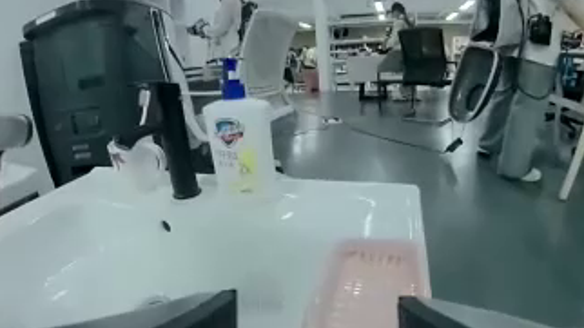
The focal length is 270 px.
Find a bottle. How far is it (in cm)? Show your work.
Pixel: (236, 120)
Edges: (233, 73), (243, 192)
Size in the image = sqrt((243 - 233)^2 + (192 - 73)^2) = 119 px
Physical size: about 15.6 cm
Distance from the camera = focal length * physical size / size in the image = 270 * 15.6 / 119 = 35.4 cm
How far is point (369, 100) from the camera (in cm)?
410.9
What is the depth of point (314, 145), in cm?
224.4
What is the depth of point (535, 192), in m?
1.186
